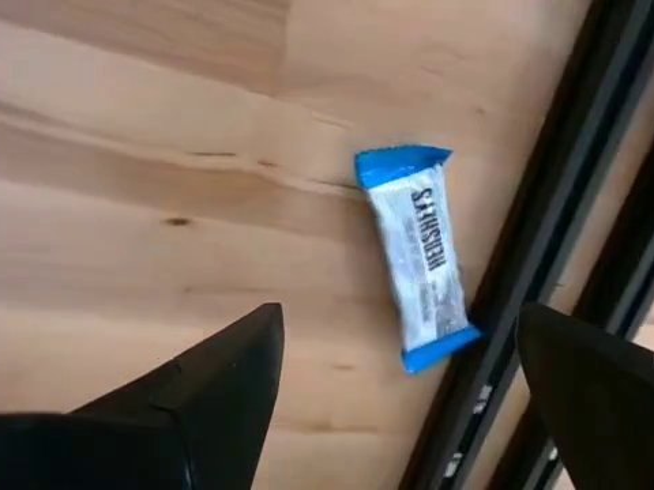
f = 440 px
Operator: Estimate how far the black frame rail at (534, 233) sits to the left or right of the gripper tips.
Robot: Maybe 0.057 m right.
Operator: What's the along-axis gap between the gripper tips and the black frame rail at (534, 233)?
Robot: That'd be 0.071 m.
